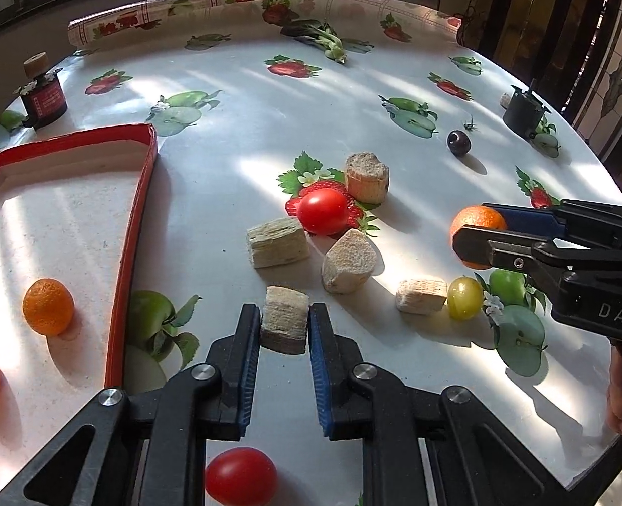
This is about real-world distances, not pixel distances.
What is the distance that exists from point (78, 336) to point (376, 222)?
0.719 feet

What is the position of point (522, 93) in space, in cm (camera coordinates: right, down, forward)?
(34.3, -24.1, 35.5)

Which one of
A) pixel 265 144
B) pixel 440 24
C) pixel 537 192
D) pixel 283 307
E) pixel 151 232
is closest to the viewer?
pixel 283 307

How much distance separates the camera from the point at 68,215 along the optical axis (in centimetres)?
18.9

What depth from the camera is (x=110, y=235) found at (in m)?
0.186

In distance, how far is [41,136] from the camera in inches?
9.71

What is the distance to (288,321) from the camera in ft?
0.380

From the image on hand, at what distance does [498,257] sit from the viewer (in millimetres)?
128

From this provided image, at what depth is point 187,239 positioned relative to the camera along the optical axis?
196 millimetres

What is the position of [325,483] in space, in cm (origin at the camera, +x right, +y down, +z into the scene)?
(1.1, 11.8, 12.6)

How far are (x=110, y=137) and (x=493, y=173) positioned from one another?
0.390m

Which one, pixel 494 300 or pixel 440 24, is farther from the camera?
pixel 440 24

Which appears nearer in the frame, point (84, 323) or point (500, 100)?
point (84, 323)

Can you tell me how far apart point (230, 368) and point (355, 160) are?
0.185m

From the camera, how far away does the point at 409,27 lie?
1.845 ft

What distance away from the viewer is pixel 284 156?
0.257 metres

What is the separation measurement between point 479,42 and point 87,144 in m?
1.705
